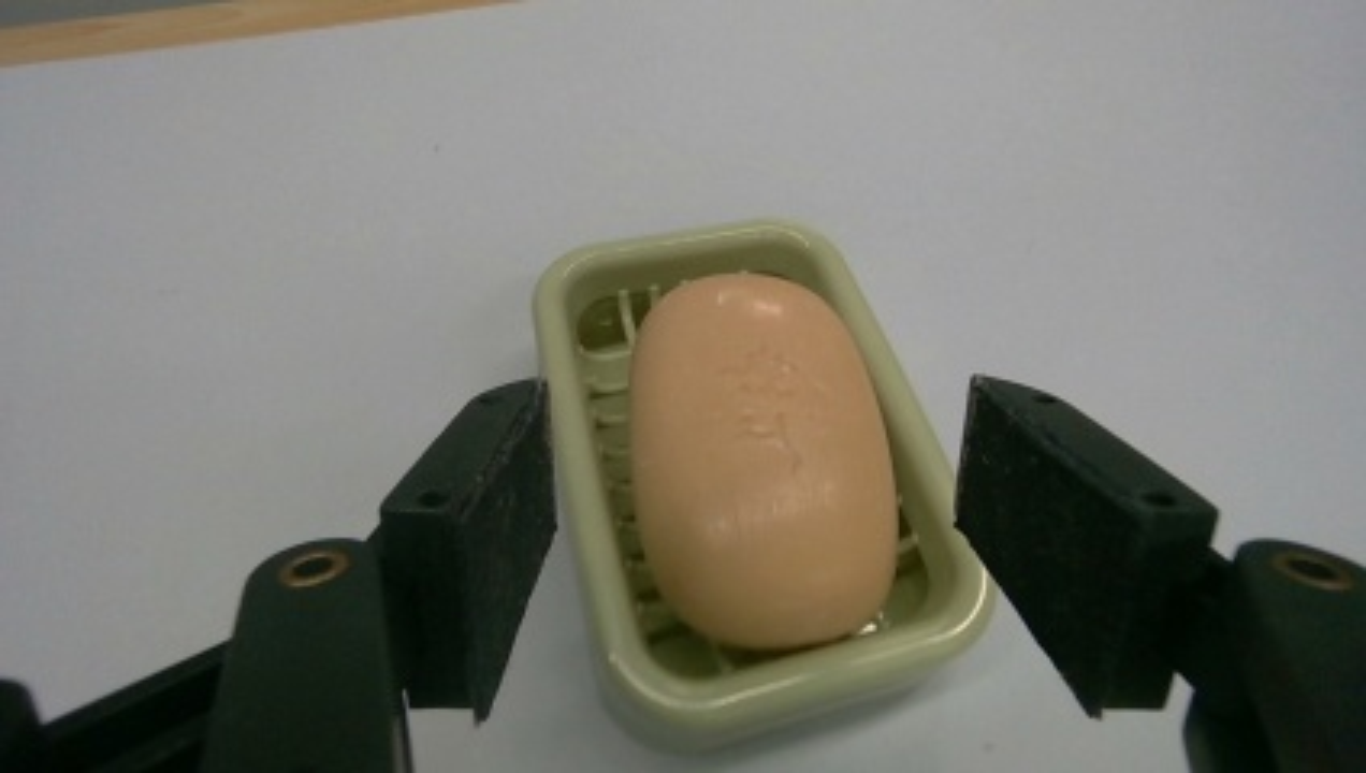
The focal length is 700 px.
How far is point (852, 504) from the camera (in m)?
0.138
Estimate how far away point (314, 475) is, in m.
0.182
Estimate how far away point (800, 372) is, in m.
0.151
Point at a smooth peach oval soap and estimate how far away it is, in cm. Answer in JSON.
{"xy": [761, 458], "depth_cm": 13.9}
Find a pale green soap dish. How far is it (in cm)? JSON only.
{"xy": [700, 694], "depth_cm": 12.9}
